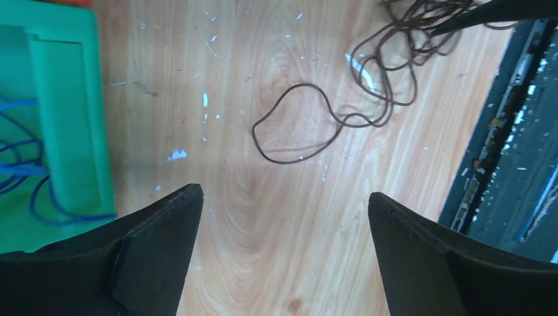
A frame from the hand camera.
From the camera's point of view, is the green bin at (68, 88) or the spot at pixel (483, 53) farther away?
the spot at pixel (483, 53)
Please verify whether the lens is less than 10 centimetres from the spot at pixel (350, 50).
no
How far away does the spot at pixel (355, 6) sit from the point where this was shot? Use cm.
19.7 centimetres
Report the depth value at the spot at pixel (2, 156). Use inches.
7.2 inches
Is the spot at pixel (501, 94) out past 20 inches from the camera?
no
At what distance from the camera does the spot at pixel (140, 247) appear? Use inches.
3.6 inches
